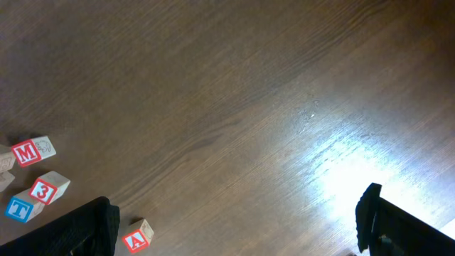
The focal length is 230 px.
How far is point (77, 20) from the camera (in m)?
0.32
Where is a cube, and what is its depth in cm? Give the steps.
Position in the image: (50, 187)
Opposite edges: (36, 179), (61, 195)
Size in the image = √((61 - 36)² + (195 - 179)²) = 30 px
Actual size ≈ 3.9 cm
Distance from the camera = focal length · actual size / size in the image = 230 · 3.9 / 30 = 29.9 cm
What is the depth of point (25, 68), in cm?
31.8
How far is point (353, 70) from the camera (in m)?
0.35
